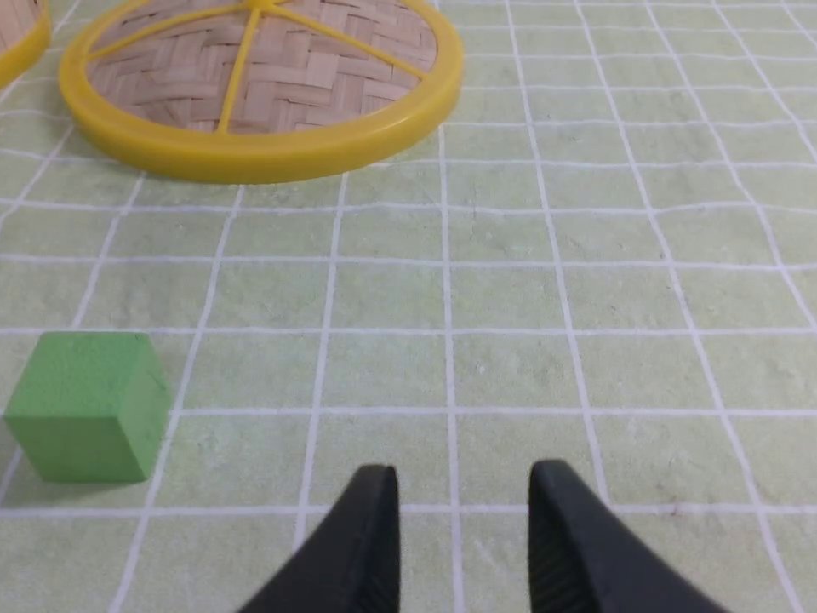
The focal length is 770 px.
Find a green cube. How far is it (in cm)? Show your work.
Location: (87, 409)
Edge pixels: (7, 407), (168, 407)
Apparent size = 168 - 7 = 161 px
Real size ≈ 5.1 cm
Distance from the camera = focal length · real size / apparent size = 770 · 5.1 / 161 = 24.4 cm
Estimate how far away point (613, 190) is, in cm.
38.2
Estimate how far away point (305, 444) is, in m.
0.266
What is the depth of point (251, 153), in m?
0.370
